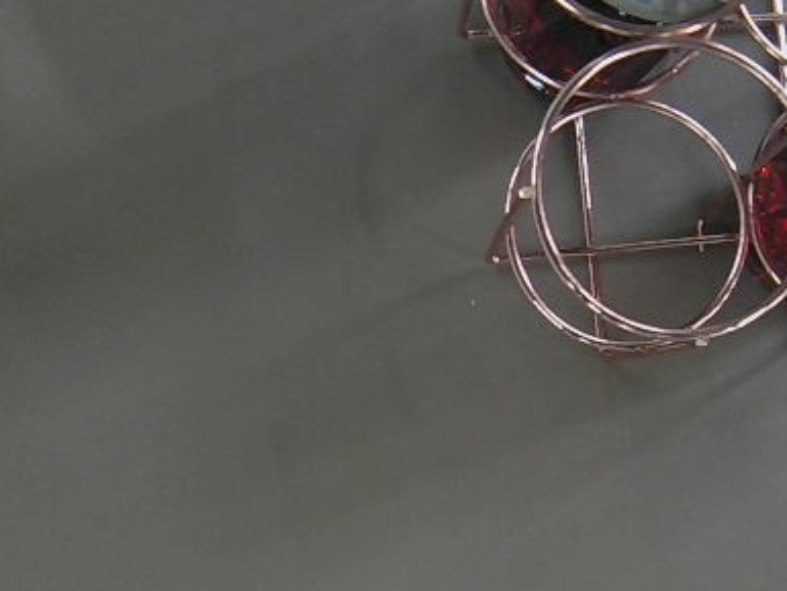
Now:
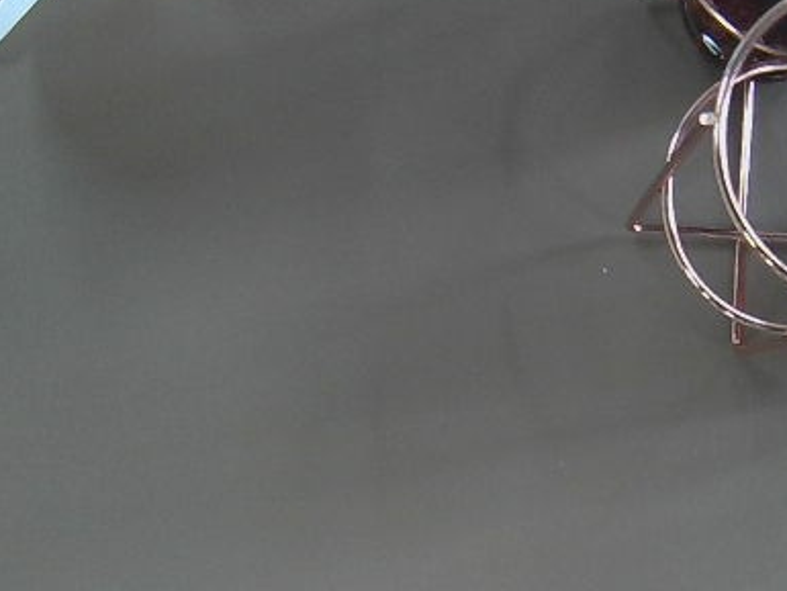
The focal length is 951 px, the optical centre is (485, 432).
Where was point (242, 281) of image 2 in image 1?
[135, 366]
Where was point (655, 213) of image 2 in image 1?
[510, 243]
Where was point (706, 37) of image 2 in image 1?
[528, 78]
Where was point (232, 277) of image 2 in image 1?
[124, 364]
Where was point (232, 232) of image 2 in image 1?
[117, 322]
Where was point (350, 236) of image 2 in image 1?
[230, 308]
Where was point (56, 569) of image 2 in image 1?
out of view
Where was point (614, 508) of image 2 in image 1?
[516, 518]
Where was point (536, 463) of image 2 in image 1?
[439, 489]
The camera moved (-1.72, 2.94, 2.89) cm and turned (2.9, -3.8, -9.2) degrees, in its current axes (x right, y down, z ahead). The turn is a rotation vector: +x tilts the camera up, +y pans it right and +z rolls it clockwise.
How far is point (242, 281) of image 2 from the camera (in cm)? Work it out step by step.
Match in image 1: (135, 366)
Lens distortion: small
Without the rotation = (135, 366) rotated by (-2.9, 3.8, 9.2) degrees = (217, 366)
Shift in y = 366 - 281 = 85 px
Pixels from centre = 366 - 432 = -66 px
Depth = (focal length * move down - pixels from centre * move ahead) / shift = (951 * 2.94 - (-66) * 2.89) / 85 = (2795.94 - (-190.74)) / 85 = 2986.68 / 85 = 35.1 cm
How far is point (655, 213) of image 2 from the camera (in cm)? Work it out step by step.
Match in image 1: (510, 243)
Lens distortion: small
Without the rotation = (510, 243) rotated by (-2.9, 3.8, 9.2) degrees = (599, 303)
Shift in y = 303 - 213 = 90 px
Pixels from centre = 303 - 432 = -129 px
Depth = (focal length * move down - pixels from centre * move ahead) / shift = (951 * 2.94 - (-129) * 2.89) / 90 = (2795.94 - (-372.81)) / 90 = 3168.75 / 90 = 35.2 cm
